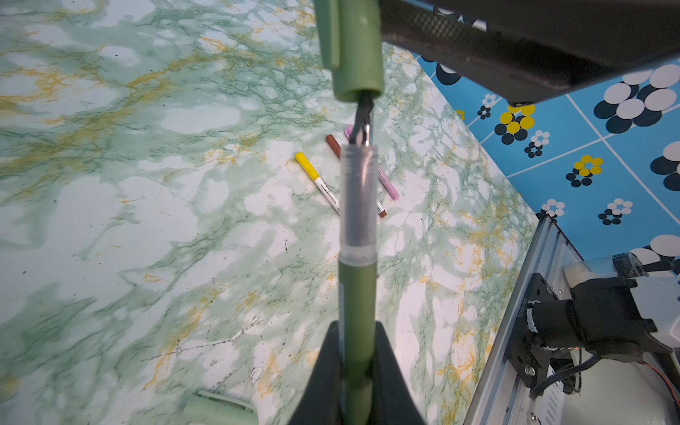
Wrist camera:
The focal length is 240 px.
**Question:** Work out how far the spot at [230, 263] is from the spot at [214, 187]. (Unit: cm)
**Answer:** 8.1

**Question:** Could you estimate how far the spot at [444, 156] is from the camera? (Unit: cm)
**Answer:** 49.8

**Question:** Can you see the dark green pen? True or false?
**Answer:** true

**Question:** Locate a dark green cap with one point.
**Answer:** [355, 48]

